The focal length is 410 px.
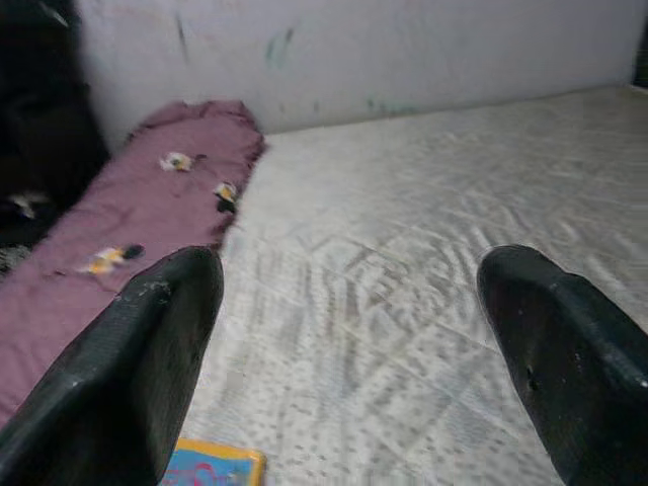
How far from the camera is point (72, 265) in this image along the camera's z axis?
0.823 m

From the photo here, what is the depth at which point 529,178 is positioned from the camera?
2.928ft

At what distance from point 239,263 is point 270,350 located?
0.792 ft

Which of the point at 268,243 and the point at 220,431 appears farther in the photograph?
the point at 268,243

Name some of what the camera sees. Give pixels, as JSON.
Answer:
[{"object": "white wall", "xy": [404, 51]}]

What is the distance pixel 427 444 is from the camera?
1.435 ft

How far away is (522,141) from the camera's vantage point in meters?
1.056

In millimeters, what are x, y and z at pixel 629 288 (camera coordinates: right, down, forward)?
(433, 60, 584)

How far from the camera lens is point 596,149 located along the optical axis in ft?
3.158

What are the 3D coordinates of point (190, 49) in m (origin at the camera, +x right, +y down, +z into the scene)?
(-0.431, -0.621, 1.276)

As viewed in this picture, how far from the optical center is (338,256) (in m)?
0.750

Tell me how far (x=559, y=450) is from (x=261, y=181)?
1.046 metres

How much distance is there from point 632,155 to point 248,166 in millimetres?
932

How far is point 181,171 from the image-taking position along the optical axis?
113.9cm

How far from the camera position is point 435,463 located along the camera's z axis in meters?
0.421

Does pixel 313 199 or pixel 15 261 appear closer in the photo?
pixel 313 199

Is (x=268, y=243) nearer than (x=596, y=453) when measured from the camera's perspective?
No

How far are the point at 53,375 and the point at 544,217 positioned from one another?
33.02 inches
